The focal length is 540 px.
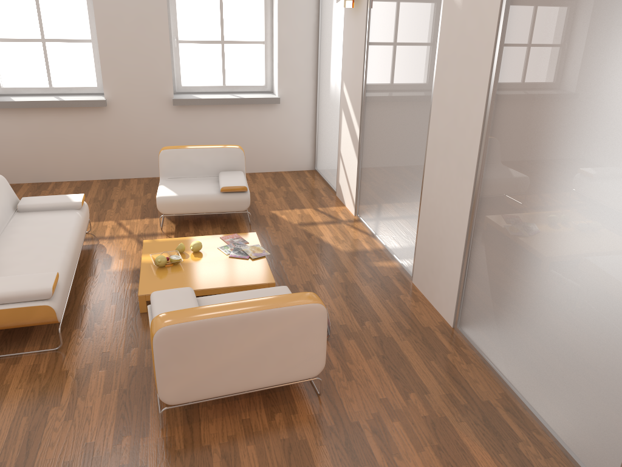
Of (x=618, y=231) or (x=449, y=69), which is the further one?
(x=449, y=69)

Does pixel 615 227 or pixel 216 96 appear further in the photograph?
pixel 216 96

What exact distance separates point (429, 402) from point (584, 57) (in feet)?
6.48

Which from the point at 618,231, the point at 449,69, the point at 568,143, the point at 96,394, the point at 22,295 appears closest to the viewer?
the point at 618,231

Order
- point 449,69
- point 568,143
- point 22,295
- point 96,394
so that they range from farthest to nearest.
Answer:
1. point 449,69
2. point 22,295
3. point 96,394
4. point 568,143

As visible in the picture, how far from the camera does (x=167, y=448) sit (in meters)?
2.74

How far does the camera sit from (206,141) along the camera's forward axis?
696cm

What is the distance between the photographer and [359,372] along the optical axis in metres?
3.35

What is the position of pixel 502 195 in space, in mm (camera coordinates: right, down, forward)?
(1123, -223, 3166)

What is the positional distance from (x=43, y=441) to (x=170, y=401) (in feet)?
2.25

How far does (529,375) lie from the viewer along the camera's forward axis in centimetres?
303

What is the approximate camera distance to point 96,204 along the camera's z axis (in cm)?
599

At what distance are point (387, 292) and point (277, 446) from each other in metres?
1.82

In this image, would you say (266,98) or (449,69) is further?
(266,98)

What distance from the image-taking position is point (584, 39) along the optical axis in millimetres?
2449

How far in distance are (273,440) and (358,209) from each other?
3.31 meters

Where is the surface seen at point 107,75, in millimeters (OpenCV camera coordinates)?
(-2405, -1873, 6375)

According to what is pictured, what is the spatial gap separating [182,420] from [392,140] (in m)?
2.92

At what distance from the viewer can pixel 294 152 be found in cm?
729

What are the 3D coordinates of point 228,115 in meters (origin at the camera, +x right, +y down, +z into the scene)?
(-1.05, -1.50, 6.90)

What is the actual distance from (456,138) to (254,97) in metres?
3.80

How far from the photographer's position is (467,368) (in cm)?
341

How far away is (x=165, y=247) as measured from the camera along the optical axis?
4.61 meters
